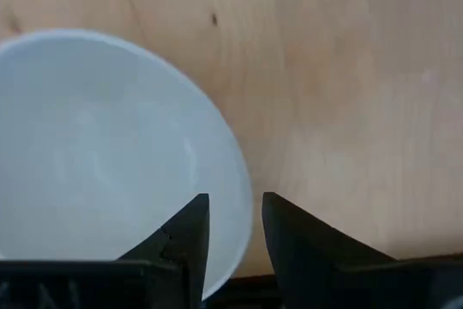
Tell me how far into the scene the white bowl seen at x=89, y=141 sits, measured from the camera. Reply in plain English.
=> It's roughly 18.5 cm from the lens.
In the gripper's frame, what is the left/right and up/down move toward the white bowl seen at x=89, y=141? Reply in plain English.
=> Move 9.0 cm left and 0.0 cm up to align with the white bowl seen at x=89, y=141.
